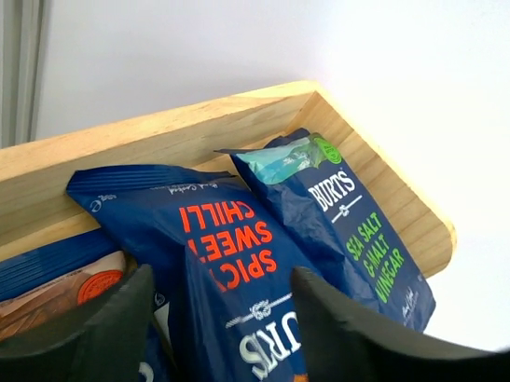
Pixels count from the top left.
**Question:** from the fingertips, is the bag seen at [222, 260] under 1 cm away
Reply YES or NO.
**Answer:** NO

